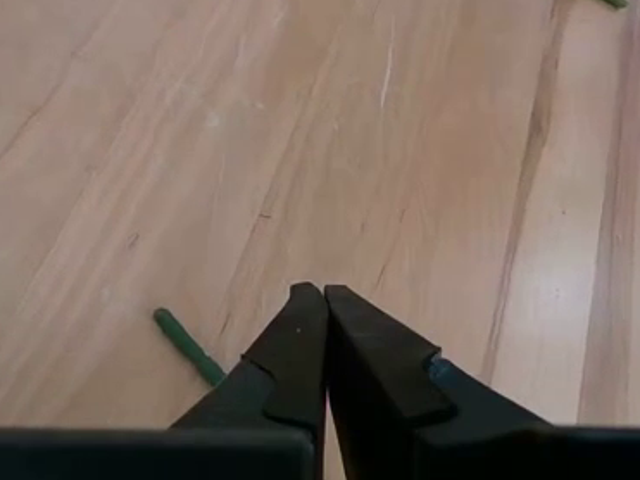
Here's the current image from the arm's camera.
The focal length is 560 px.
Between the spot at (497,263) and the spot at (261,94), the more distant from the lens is the spot at (497,263).
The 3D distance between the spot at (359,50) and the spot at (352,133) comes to 3 cm.
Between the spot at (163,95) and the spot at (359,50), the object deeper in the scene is the spot at (359,50).
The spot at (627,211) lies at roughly 26 cm from the camera.
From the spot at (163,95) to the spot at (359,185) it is 7 cm.
